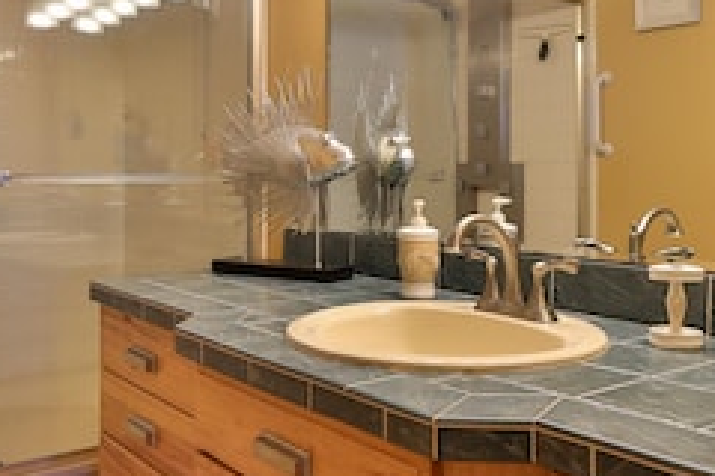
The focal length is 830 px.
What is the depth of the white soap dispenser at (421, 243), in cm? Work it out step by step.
Edge pixels: (417, 198), (420, 299)
True span ~ 20.4 cm
Span in pixels = sqrt((420 - 417)**2 + (299 - 198)**2) = 101 px
Depth = focal length * true span / span in pixels = 830 * 20.4 / 101 = 167.6 cm
